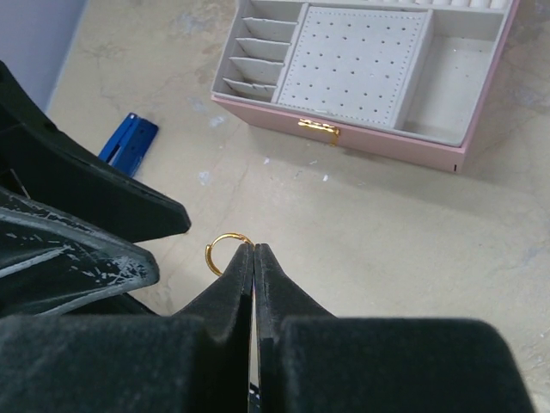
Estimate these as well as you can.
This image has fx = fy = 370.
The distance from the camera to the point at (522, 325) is 12.1 inches.
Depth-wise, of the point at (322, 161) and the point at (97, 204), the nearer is the point at (97, 204).
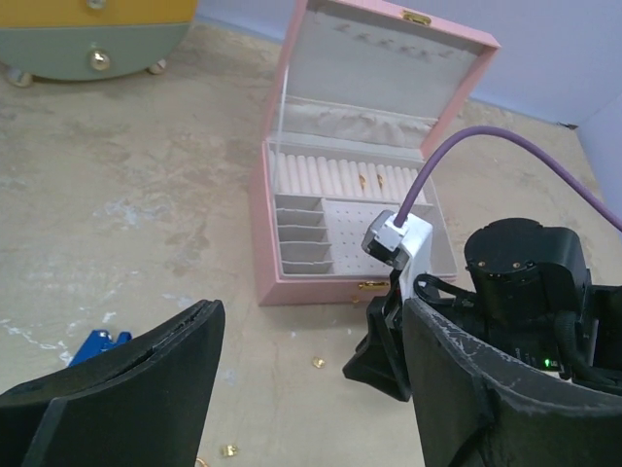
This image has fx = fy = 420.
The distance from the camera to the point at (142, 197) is 19.2 inches.
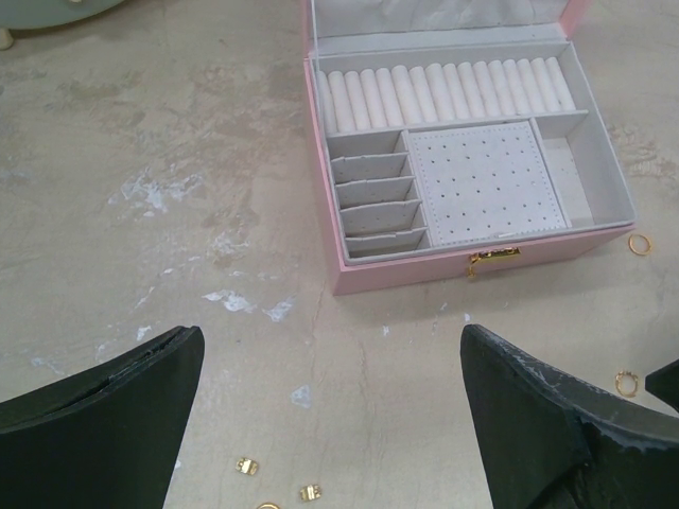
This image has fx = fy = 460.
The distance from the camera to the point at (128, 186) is 15.4 inches.
